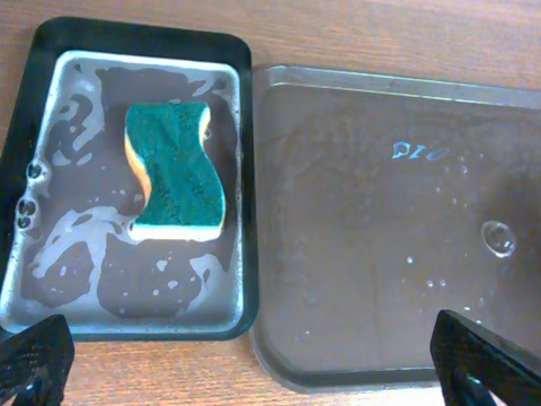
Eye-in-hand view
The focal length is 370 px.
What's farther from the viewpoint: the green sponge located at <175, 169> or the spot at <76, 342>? The green sponge located at <175, 169>.
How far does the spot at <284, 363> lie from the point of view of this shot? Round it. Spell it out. Twenty-eight centimetres.
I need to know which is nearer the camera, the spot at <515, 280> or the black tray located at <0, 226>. The black tray located at <0, 226>.
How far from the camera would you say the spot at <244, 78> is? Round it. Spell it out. Thirty-six centimetres.
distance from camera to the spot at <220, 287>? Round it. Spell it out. Twenty-eight centimetres.
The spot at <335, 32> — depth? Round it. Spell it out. Forty-three centimetres.
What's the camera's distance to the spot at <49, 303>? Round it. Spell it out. Twenty-six centimetres.
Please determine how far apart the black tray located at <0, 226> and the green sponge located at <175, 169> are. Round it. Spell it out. Thirteen centimetres.
